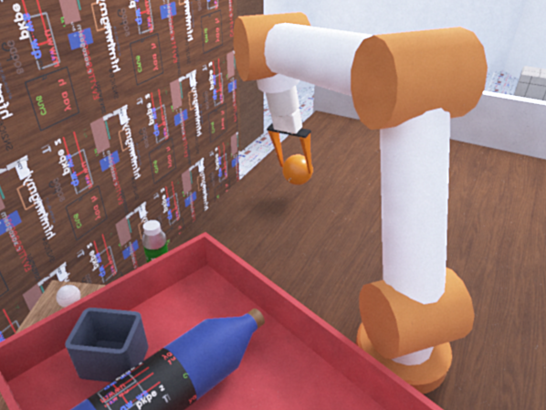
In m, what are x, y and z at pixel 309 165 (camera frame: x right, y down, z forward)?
(0.078, -0.086, 0.985)

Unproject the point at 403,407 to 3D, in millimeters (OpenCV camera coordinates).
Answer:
(177, 277, 607)

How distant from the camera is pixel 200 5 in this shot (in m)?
1.324

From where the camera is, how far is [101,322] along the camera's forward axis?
0.697 metres

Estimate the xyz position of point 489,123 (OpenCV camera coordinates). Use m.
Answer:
(0.605, -0.226, 1.272)

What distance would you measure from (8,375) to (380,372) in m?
0.549

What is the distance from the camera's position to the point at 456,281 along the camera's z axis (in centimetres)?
63.1

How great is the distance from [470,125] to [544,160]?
0.214 m

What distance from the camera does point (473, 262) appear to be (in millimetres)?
903

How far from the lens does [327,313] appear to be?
78.7 cm

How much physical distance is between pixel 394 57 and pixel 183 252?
1.652 feet

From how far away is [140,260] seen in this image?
1.398m

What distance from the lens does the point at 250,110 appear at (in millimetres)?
2667

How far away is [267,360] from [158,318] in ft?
0.683

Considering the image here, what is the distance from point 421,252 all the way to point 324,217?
442 millimetres

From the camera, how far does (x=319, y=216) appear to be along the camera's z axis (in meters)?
1.021

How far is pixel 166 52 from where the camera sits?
1.248 m
